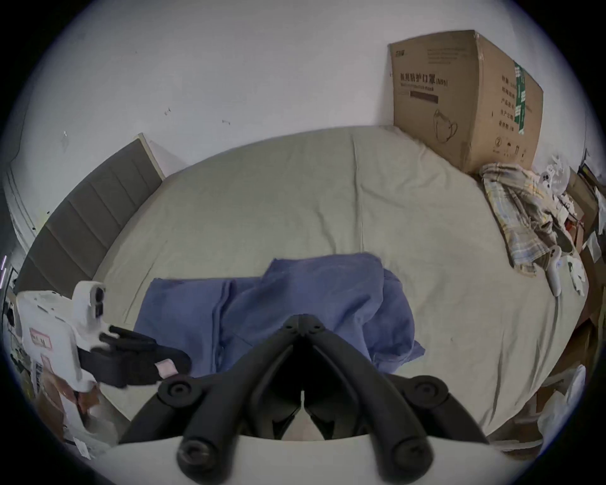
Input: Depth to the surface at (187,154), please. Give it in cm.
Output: 87.5 cm
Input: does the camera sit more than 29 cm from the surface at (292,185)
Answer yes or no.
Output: yes
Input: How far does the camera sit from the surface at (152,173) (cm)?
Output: 82.4 cm
